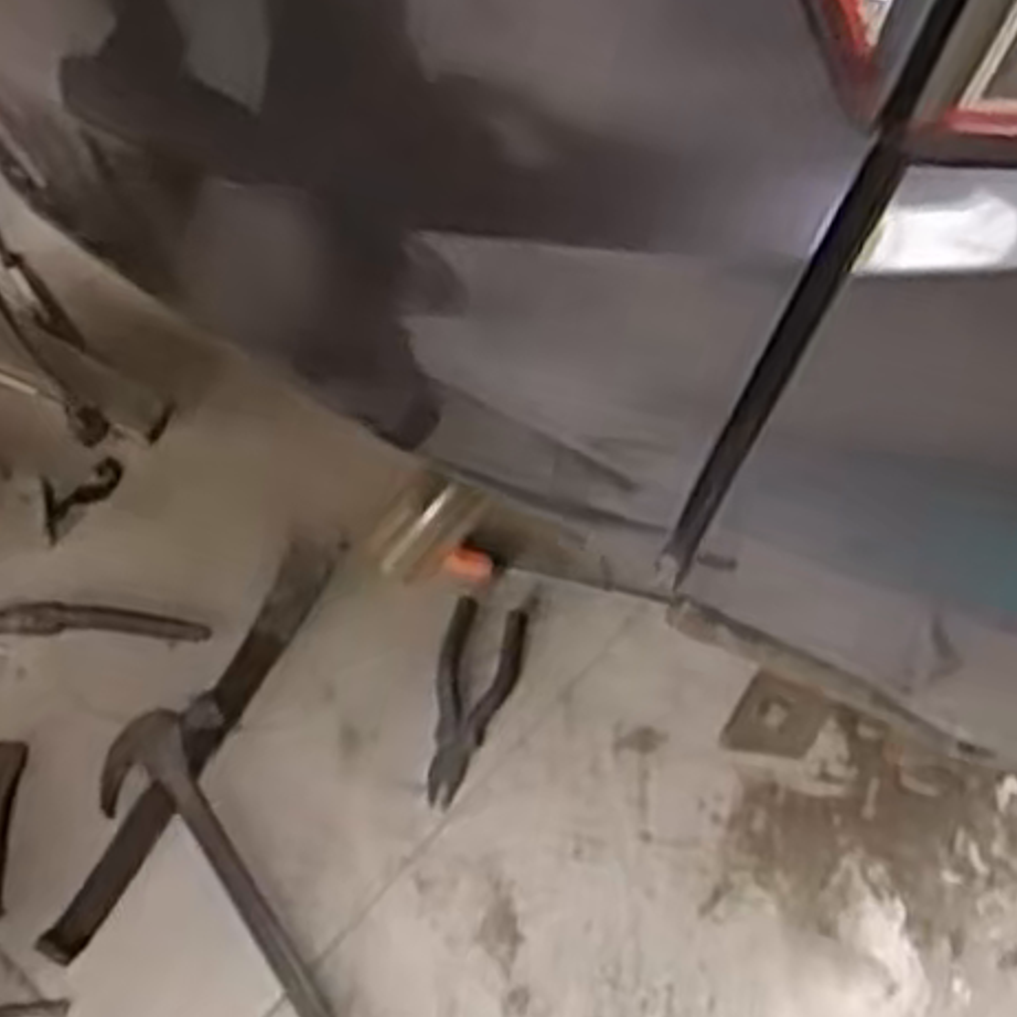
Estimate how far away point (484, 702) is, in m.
1.237
